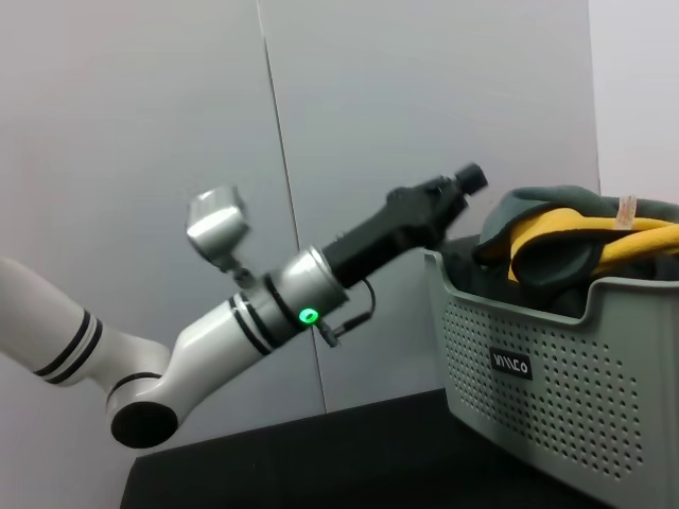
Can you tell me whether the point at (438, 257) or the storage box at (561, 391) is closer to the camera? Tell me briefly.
Going with the storage box at (561, 391).
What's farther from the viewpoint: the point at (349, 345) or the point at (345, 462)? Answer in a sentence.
The point at (349, 345) is farther.
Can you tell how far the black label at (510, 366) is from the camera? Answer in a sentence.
I'd estimate 56.6 cm.
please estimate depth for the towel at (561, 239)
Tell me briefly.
50.2 cm.
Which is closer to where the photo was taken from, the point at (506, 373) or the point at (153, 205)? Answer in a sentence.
The closer one is the point at (506, 373).
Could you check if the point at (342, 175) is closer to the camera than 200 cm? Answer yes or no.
Yes
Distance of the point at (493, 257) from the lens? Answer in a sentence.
The camera is 58.1 cm from the point at (493, 257).
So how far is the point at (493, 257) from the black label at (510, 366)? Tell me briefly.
Best guess: 9.8 cm.
